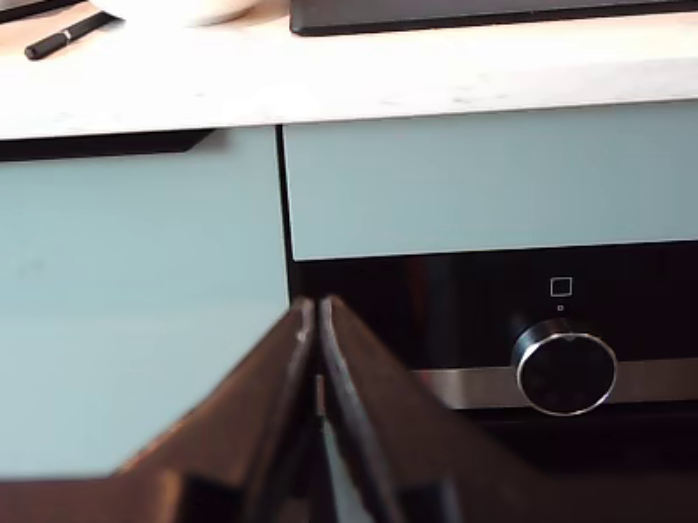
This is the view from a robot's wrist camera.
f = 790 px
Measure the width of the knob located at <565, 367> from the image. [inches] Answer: Somewhere near 2.1 inches.
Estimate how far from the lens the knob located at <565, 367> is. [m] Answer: The knob located at <565, 367> sits about 0.407 metres away.
